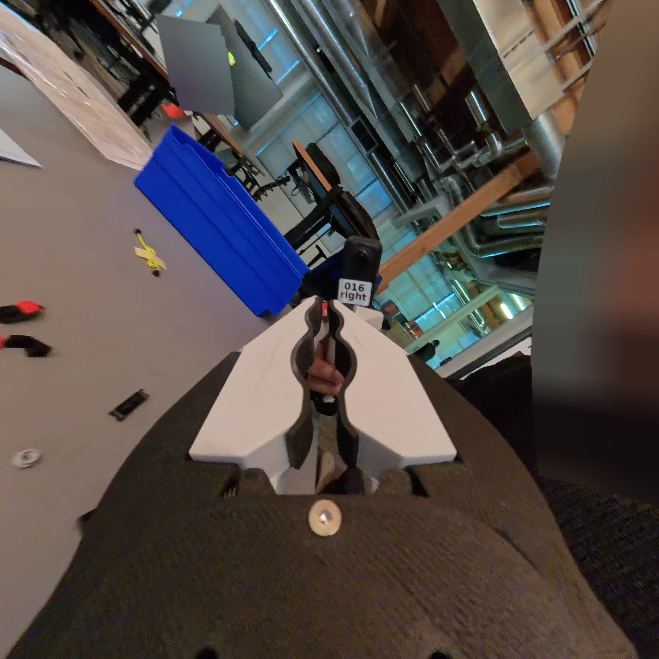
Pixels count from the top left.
Prompt: Seen from the camera, which is farther off, point (8, 12) or point (179, 436)?
Response: Point (8, 12).

Prompt: Report the depth value at point (413, 177). Measure in meters. A rough figure will do.
Response: 4.76 m.

Prompt: How much farther into the scene does point (227, 159) lie than point (94, 386)? Measure in meters. A rough figure will do.
Response: 4.08 m.

Prompt: nearer the camera? point (100, 189) or point (477, 267)
Response: Point (100, 189).

